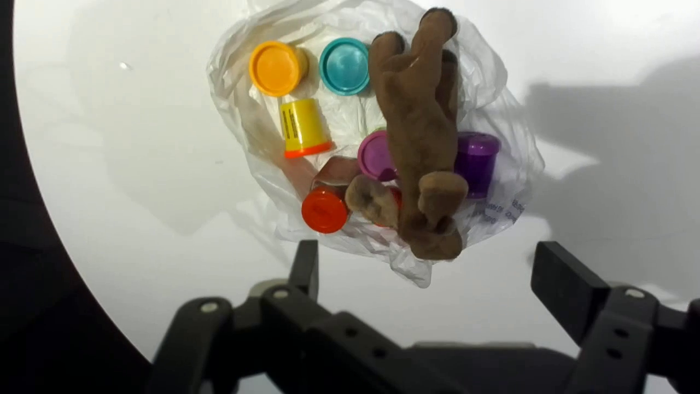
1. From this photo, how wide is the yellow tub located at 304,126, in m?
0.045 m
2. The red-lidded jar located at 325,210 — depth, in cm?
37.1 cm
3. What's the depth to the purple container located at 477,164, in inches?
15.6 in
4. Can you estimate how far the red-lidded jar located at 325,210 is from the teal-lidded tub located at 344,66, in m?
0.135 m
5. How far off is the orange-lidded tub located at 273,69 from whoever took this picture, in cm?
38.7 cm
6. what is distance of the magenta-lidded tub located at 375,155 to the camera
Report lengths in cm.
39.8 cm
